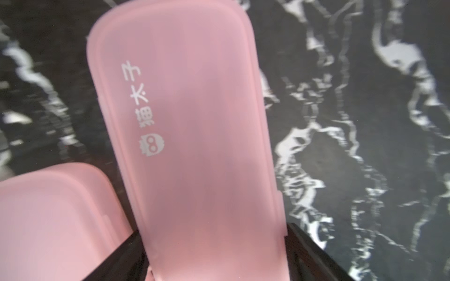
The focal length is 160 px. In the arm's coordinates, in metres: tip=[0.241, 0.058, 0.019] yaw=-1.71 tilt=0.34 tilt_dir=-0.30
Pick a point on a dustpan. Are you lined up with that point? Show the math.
Dustpan: pixel (172, 61)
Where the gripper would land: (218, 219)
Gap right in the picture ≈ -0.026 m
Gap up in the picture ≈ 0.092 m
Picture right, in the arm's axes = (cos(yaw), sin(yaw)) = (cos(-1.71), sin(-1.71)) = (-0.139, -0.990)
Picture up, in the arm's axes = (-sin(yaw), cos(yaw)) = (0.990, -0.139)
Move = gap right × picture right + gap up × picture up = -0.026 × (-0.139, -0.990) + 0.092 × (0.990, -0.139) = (0.095, 0.013) m
New position = tip + move = (0.241, 0.058) + (0.095, 0.013) = (0.336, 0.071) m
Length of the move = √(0.095² + 0.013²) = 0.096 m
Lined up (within 0.02 m)? 0.096 ≥ 0.02, so no
